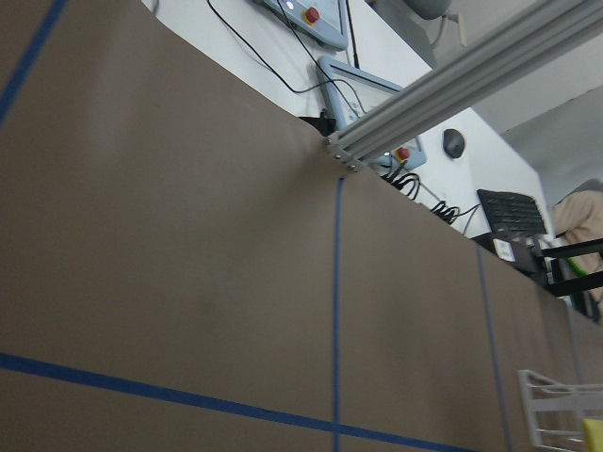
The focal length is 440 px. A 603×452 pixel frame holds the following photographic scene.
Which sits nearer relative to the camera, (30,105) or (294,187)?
(30,105)

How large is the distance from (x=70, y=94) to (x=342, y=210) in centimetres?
37.1

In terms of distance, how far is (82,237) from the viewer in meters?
0.379

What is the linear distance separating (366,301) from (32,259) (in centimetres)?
40.7

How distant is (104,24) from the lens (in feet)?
1.530

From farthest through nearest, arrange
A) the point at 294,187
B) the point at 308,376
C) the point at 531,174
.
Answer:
the point at 531,174
the point at 294,187
the point at 308,376

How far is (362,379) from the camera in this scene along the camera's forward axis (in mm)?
549

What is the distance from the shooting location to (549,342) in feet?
3.199

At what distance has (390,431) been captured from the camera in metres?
0.549

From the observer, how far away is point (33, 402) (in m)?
0.317

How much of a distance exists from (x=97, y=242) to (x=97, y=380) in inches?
4.60

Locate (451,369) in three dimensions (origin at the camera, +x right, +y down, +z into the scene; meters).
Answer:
(0.235, 0.222, 0.688)

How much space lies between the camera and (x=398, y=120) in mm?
581

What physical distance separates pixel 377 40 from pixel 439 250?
648mm

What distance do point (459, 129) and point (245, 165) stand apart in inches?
39.34

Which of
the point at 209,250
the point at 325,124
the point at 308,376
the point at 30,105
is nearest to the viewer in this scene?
the point at 30,105

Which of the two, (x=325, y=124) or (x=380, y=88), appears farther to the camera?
(x=380, y=88)

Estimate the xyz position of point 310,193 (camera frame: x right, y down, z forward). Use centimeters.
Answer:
(1.2, -4.8, 60.3)

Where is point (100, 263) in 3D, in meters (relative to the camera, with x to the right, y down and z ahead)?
(-0.176, 0.030, 0.382)

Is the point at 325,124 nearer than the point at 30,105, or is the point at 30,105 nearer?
the point at 30,105

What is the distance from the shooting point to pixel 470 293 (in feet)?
2.670

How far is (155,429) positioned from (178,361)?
5.9cm

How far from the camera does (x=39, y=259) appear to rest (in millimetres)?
351
